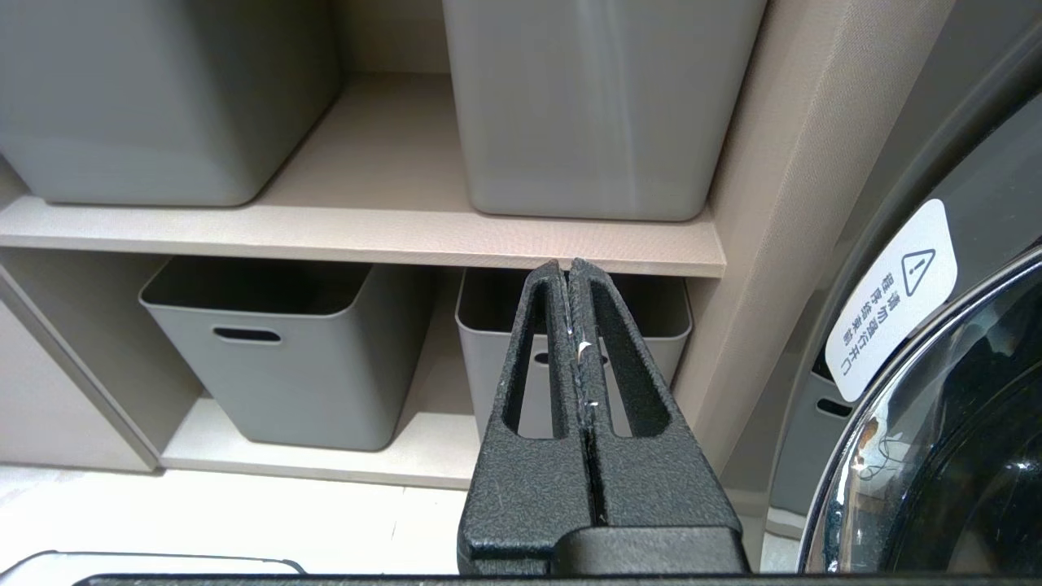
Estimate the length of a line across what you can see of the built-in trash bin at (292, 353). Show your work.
Real size ~ 33.6 cm
Edges: (177, 348), (417, 359)
Size in pixels = sqrt((417 - 177)**2 + (359 - 348)**2) = 240 px
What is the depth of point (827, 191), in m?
0.368
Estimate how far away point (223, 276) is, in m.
0.717
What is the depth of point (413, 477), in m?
0.777
